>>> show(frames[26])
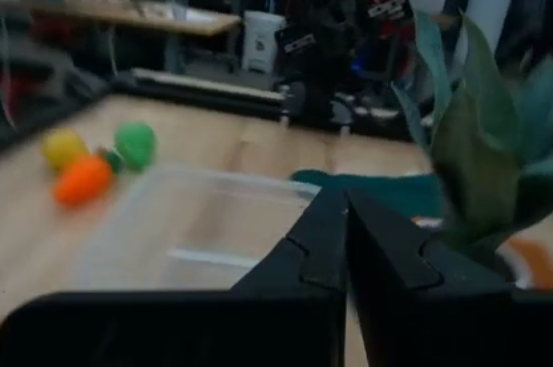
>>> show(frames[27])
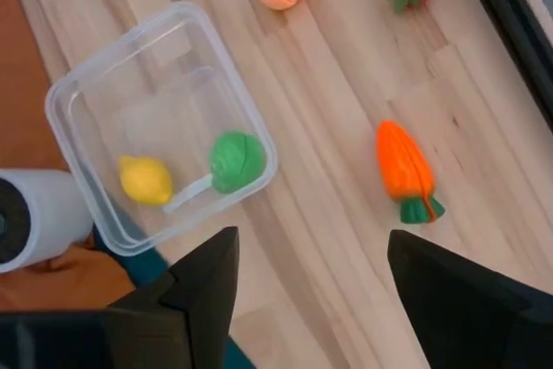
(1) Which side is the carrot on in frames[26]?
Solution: Left
